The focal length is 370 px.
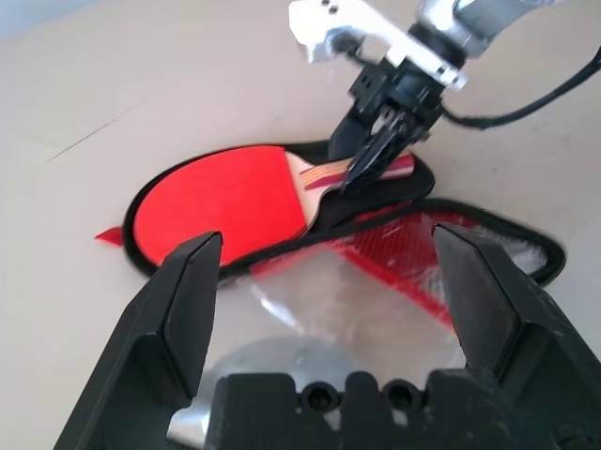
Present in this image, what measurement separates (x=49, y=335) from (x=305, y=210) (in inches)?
8.20

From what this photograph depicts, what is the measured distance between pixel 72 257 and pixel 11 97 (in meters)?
0.362

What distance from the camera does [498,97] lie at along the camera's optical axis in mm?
438

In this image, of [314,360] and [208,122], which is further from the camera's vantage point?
[208,122]

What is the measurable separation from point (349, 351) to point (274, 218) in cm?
12.4

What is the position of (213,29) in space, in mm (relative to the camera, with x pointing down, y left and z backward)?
(-346, 155, -646)

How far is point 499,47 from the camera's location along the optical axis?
0.530 meters

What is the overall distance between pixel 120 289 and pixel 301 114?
277mm

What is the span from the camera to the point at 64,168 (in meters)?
0.391

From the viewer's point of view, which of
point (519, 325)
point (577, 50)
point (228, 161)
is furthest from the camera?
point (577, 50)

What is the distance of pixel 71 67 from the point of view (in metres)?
0.572

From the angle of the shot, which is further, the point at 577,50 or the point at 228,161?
the point at 577,50

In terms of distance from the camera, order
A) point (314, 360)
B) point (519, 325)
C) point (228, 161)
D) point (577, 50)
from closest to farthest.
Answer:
point (519, 325) < point (314, 360) < point (228, 161) < point (577, 50)

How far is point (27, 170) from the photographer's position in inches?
15.43

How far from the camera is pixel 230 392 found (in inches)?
2.47

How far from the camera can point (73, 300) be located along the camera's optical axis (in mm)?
272

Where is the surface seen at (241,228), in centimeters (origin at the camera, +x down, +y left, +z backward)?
(0.2, 4.9, -30.2)

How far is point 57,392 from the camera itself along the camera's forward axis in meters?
0.225

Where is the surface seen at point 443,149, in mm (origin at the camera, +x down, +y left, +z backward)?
(-78, -145, -376)

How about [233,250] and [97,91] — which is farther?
[97,91]

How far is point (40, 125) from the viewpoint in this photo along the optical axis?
17.91 inches

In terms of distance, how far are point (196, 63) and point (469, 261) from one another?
562 millimetres

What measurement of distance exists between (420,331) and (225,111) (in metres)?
0.344
